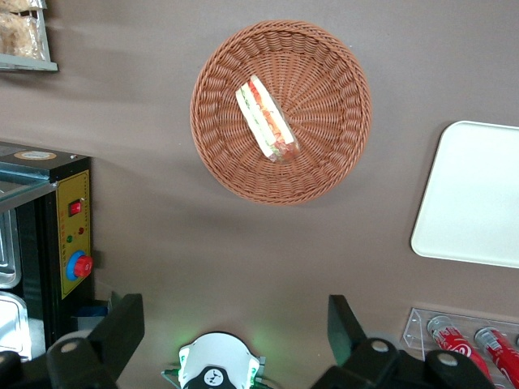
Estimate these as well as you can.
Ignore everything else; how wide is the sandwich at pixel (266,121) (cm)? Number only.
5.4
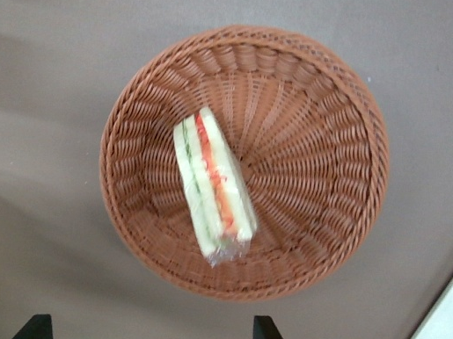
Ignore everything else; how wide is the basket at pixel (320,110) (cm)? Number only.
28.7
